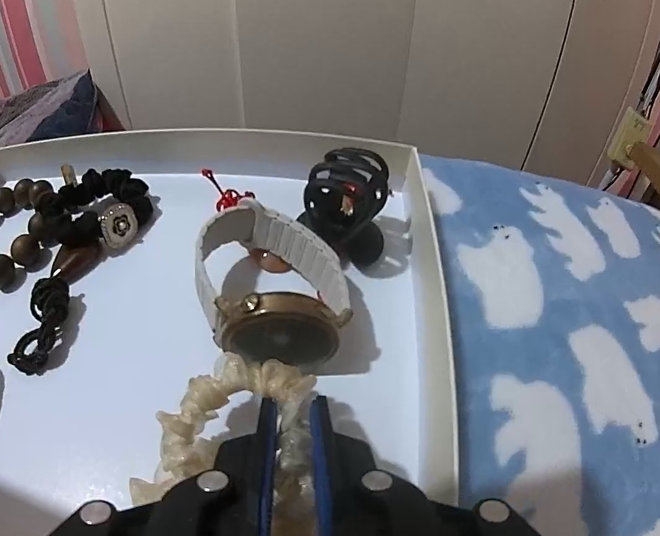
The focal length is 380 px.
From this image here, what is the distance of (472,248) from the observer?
0.700ft

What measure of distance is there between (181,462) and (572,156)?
1.30 m

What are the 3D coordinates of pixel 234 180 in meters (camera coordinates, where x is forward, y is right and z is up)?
(0.232, -0.059, 0.056)

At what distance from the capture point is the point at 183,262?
0.19 metres

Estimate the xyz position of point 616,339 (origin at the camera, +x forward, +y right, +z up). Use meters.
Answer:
(0.180, 0.174, -0.036)

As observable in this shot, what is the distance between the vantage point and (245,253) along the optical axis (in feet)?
0.64

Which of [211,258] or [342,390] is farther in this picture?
[211,258]

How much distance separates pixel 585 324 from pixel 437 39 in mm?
853

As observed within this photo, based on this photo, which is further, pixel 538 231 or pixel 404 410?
pixel 538 231

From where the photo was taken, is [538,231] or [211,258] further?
[538,231]

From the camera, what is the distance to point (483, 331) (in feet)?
0.58

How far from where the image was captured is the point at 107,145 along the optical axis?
0.21 m

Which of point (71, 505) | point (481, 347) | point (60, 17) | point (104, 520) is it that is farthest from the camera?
point (60, 17)

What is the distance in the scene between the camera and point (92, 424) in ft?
0.42

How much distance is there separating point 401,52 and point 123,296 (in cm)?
89.4

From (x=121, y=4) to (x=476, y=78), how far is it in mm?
887

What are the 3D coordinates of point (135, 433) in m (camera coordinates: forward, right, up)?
(0.129, -0.078, -0.066)

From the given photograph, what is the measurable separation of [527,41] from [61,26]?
1665 millimetres

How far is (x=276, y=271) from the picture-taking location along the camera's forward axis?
0.614 feet

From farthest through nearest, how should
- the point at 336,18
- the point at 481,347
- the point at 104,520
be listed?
the point at 336,18
the point at 481,347
the point at 104,520

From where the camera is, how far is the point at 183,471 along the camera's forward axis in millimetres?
100

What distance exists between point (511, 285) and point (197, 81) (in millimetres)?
911

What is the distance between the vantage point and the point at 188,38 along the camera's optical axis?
752 millimetres
